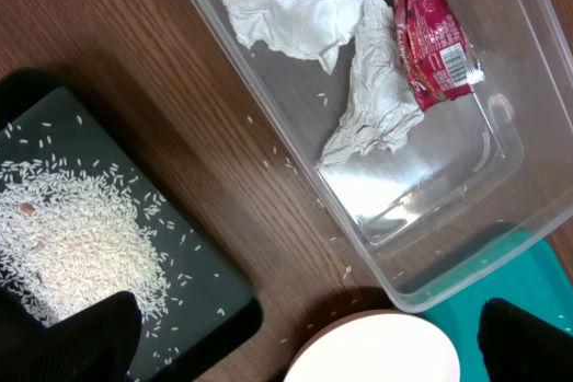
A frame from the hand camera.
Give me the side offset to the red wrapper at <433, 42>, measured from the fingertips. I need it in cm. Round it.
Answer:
10 to the right
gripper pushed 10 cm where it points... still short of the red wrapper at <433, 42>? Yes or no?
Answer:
yes
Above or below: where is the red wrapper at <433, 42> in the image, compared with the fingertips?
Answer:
above
